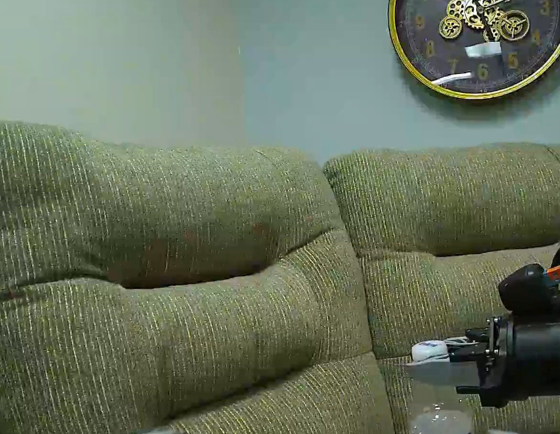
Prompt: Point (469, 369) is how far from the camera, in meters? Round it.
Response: approx. 0.36 m

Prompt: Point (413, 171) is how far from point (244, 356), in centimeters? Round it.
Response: approx. 58 cm

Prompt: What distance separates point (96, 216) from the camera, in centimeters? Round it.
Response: approx. 66 cm

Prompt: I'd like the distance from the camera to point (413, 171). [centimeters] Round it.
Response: approx. 104 cm

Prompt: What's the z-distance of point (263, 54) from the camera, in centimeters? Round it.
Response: approx. 187 cm

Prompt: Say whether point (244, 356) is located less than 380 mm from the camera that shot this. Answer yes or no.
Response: no

